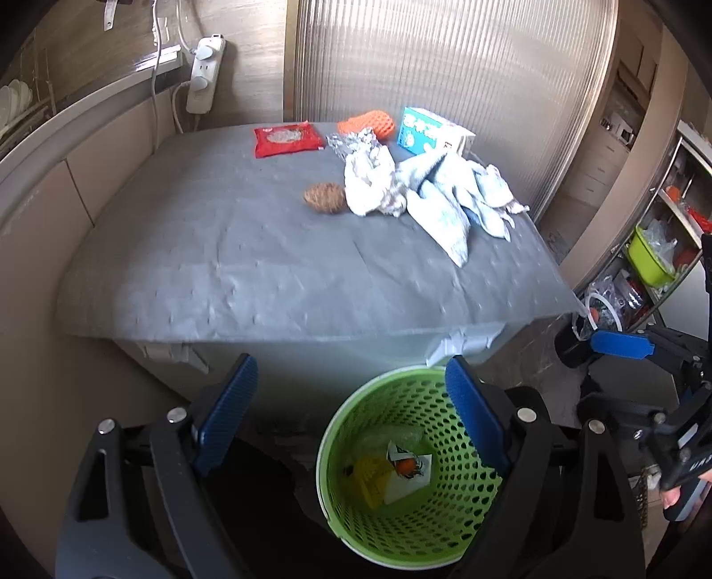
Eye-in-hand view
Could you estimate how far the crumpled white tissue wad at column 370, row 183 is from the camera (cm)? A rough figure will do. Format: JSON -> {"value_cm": 22}
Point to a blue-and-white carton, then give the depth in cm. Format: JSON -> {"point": [430, 132], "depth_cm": 31}
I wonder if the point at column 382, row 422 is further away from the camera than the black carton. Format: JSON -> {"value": null}
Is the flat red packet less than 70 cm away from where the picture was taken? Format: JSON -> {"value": true}
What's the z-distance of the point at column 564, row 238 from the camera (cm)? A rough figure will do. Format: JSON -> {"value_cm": 167}
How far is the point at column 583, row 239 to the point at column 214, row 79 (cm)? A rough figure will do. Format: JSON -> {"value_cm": 163}
